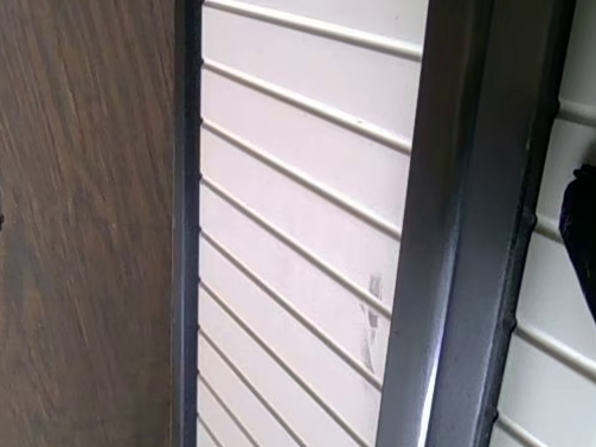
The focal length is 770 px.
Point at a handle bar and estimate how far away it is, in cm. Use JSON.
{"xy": [472, 222], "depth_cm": 14.3}
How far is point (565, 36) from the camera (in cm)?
12.5
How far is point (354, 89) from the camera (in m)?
0.186
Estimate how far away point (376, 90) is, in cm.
17.9
